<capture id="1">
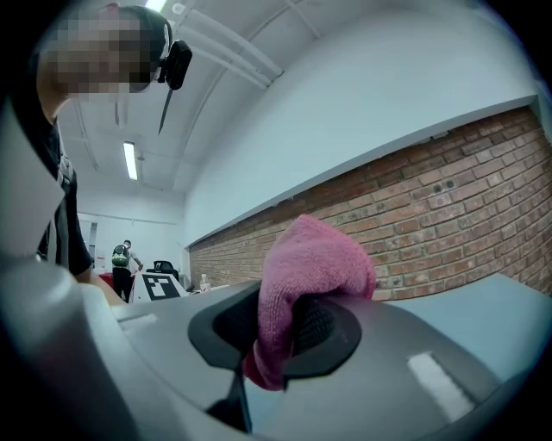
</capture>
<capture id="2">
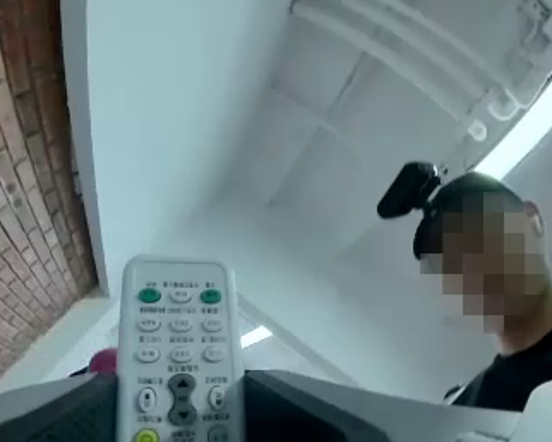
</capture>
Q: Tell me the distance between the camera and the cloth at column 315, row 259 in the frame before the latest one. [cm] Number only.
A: 7.7
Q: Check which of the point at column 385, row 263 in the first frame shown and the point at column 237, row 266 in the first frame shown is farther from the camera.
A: point at column 237, row 266 in the first frame shown
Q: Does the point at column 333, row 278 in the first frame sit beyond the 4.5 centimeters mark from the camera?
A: yes
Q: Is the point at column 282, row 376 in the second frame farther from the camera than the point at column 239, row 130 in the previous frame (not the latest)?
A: no
